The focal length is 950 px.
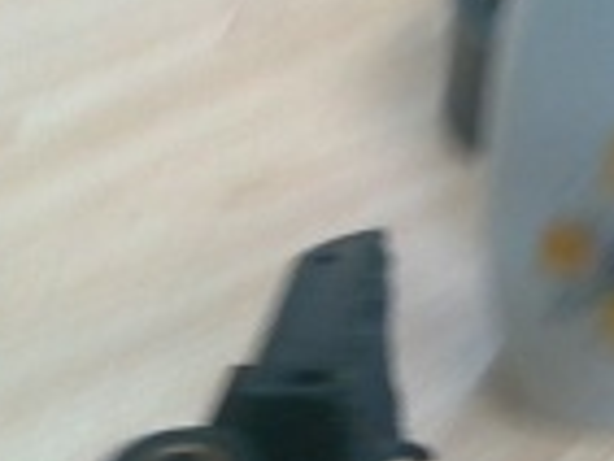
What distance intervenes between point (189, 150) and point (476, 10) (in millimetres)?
84

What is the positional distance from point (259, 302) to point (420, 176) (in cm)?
5.6

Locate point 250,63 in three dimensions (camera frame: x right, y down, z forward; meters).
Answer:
(-0.015, -0.048, 0.279)

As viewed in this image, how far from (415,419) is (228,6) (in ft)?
0.49

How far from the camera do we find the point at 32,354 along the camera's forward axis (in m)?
0.22

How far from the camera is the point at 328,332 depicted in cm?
8.8

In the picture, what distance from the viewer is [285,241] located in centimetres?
23.7

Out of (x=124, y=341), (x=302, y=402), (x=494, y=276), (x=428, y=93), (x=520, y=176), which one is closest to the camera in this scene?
(x=302, y=402)

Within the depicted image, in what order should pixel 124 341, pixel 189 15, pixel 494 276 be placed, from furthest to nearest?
pixel 189 15 > pixel 124 341 > pixel 494 276

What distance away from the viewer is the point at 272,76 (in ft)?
0.90

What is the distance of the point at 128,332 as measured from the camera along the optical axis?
0.735 ft

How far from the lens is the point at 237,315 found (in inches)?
8.84

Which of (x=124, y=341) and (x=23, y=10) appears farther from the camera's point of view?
(x=23, y=10)

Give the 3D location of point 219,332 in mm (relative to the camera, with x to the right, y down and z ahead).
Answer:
(-19, 24, 222)

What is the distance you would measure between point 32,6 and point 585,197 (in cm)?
21.1

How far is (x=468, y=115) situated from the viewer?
0.809ft

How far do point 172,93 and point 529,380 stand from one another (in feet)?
0.44

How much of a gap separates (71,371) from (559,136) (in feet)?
0.42

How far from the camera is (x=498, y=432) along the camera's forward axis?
0.657ft

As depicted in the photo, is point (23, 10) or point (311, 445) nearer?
point (311, 445)

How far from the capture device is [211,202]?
247 millimetres

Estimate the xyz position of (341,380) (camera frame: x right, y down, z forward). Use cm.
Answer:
(0.3, 1.3, 7.9)

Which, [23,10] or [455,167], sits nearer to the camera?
[455,167]
